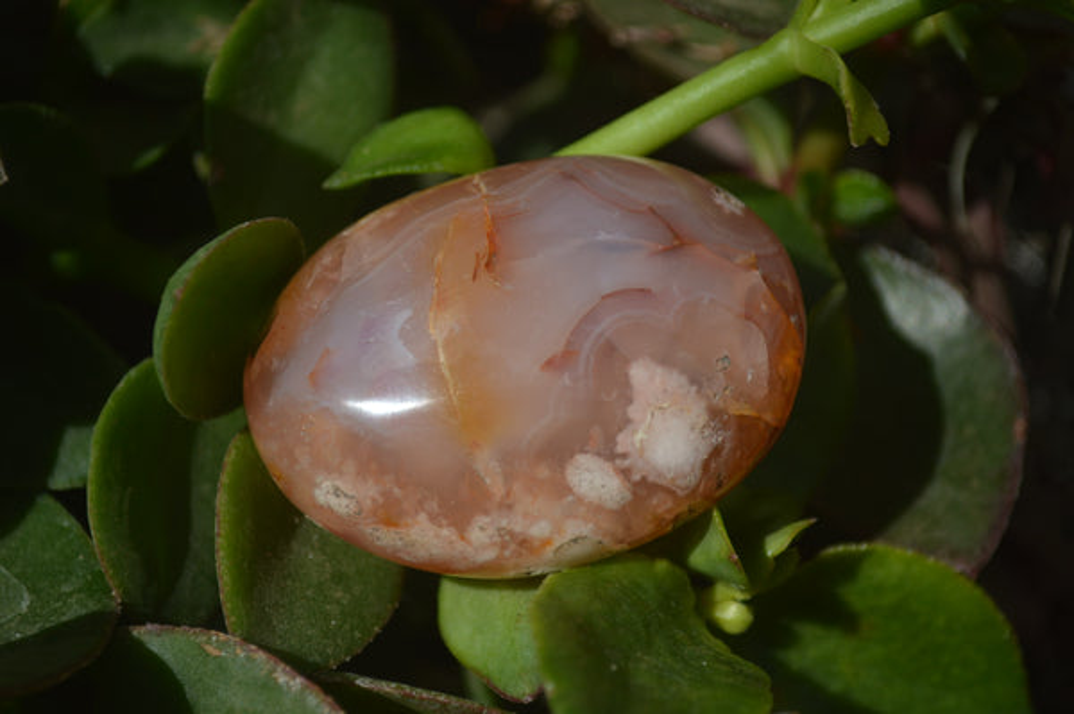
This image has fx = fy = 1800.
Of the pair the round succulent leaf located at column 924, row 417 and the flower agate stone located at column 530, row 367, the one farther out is the round succulent leaf.
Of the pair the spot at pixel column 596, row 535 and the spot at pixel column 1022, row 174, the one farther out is the spot at pixel column 1022, row 174.
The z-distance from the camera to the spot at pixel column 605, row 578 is 19.0cm.
